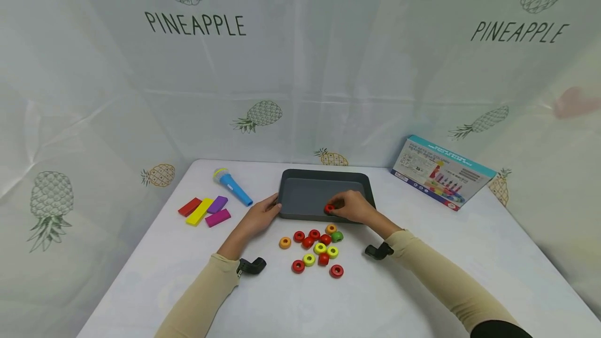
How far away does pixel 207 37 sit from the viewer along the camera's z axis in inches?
16.45

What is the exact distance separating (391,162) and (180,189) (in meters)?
0.687

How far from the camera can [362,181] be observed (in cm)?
69.5

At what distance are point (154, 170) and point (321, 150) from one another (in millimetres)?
520

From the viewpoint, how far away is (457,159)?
549 millimetres

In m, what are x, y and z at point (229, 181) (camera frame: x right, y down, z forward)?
(-0.215, 0.044, 0.651)

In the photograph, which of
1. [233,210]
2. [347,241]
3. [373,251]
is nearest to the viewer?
[373,251]

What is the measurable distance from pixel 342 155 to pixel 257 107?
32.2 cm

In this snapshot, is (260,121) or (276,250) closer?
(276,250)

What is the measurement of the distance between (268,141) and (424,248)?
49.9 centimetres

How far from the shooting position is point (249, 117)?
58.8cm

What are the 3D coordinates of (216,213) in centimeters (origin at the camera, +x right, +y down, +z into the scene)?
(-22.6, 13.4, 57.6)

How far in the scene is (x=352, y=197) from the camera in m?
0.519

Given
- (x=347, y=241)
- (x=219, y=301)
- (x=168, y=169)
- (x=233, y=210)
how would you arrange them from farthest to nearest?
(x=168, y=169) > (x=233, y=210) > (x=347, y=241) > (x=219, y=301)

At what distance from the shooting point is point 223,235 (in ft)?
1.802

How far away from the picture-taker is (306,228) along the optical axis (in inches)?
21.96

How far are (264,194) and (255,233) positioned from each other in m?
0.209

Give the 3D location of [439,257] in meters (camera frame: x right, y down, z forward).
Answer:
(0.249, 0.176, 0.383)

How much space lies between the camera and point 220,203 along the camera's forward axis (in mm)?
605

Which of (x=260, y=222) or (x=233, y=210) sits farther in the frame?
(x=233, y=210)

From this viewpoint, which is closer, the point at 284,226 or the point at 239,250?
the point at 239,250

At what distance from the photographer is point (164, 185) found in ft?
2.302

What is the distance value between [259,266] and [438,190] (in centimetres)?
54.5
